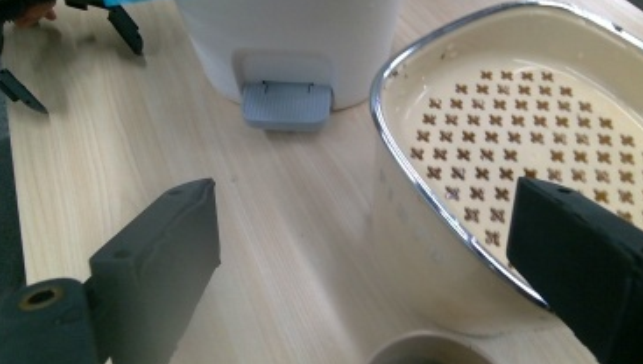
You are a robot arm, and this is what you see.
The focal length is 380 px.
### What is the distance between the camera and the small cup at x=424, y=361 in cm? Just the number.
19.0

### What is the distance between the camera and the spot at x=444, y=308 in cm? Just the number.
20.2

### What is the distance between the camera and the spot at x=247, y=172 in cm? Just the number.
29.6

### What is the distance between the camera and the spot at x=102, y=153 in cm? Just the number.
30.8

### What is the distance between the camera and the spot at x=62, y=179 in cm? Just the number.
29.6

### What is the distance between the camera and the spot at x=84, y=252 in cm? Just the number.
26.7

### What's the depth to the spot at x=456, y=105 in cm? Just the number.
19.9

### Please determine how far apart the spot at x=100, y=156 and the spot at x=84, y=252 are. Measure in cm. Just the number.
8.1

